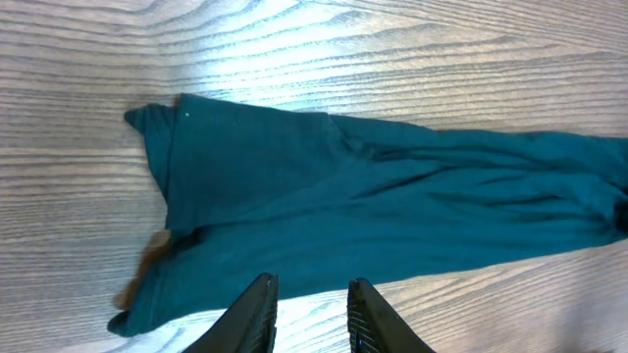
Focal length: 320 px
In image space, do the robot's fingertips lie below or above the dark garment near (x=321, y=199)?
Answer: In the photo, the robot's fingertips are below the dark garment near (x=321, y=199).
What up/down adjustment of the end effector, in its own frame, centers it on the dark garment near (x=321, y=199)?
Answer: Go 2.8 in down.
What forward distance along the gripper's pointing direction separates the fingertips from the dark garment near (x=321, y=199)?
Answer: It's 7.0 in.
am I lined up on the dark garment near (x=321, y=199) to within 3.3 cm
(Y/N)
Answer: N
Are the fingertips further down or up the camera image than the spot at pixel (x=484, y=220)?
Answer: The fingertips are further down in the camera image.
